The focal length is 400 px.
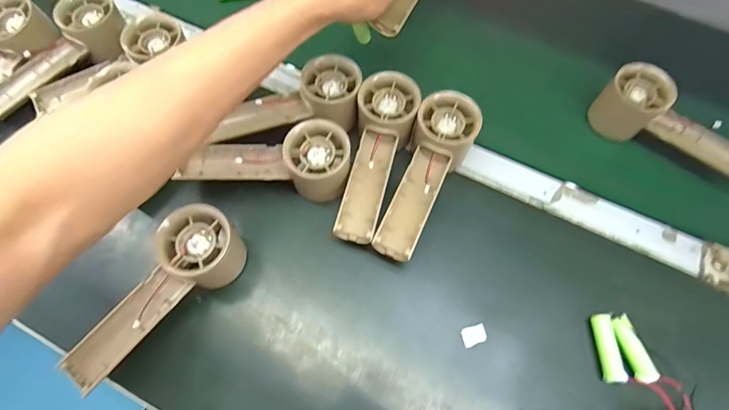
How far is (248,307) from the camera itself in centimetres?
33.8

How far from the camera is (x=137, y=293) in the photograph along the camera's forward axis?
0.32 metres

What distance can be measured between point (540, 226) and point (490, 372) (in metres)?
0.14

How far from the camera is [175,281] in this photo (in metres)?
0.32

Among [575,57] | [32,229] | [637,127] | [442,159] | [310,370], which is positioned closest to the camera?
[32,229]

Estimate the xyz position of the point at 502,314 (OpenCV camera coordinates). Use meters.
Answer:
(0.119, 0.095, 0.342)

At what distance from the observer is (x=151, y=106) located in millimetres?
243

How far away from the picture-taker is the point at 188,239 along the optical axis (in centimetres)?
31.7

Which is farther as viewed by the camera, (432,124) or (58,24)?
(58,24)

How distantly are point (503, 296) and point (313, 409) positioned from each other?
0.605 feet

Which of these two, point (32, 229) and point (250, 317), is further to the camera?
point (250, 317)

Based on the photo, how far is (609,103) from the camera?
0.41 meters

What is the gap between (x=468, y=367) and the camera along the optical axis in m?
0.32

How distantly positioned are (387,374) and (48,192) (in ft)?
0.84

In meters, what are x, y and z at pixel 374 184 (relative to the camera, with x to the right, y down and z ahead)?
(0.009, -0.018, 0.357)

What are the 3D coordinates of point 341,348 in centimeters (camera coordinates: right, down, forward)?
(-1.9, 11.8, 32.6)

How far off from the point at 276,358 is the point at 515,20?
2.429ft

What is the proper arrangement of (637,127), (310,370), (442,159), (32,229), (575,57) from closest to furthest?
(32,229), (310,370), (442,159), (637,127), (575,57)

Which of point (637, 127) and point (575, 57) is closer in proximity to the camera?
point (637, 127)

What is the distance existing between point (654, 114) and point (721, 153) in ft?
0.26

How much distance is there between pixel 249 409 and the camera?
308 mm

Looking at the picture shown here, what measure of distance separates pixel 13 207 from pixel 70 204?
0.94 inches

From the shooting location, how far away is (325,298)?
343 millimetres
